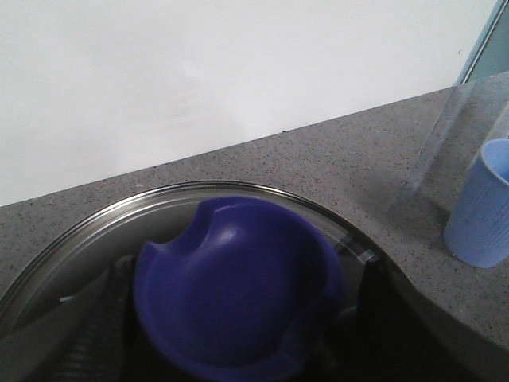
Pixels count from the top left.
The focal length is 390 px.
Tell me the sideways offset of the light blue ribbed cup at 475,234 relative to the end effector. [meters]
Looks like 0.203 m right.
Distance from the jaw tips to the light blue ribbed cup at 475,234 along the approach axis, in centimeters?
21.6 cm ahead.
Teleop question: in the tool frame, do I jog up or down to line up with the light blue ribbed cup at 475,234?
Shift down.
